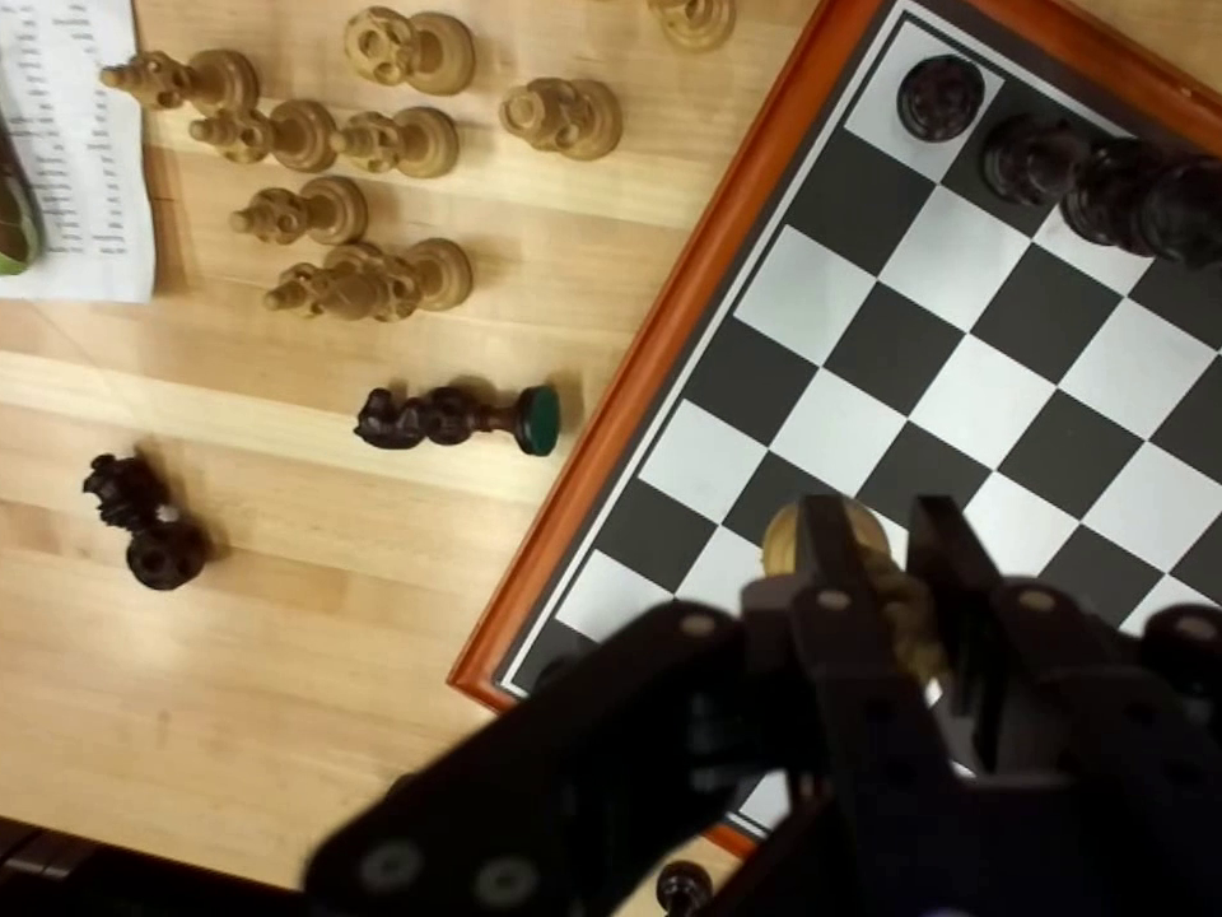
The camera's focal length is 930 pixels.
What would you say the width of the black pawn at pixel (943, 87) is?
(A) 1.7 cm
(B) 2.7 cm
B
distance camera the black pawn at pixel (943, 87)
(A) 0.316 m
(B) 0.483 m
A
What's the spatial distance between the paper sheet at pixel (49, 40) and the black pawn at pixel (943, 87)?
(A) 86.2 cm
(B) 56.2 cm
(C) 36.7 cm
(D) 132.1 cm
C
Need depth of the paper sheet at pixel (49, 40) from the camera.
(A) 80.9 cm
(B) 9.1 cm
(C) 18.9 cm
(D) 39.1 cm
D
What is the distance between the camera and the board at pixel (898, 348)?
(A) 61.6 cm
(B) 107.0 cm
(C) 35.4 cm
C
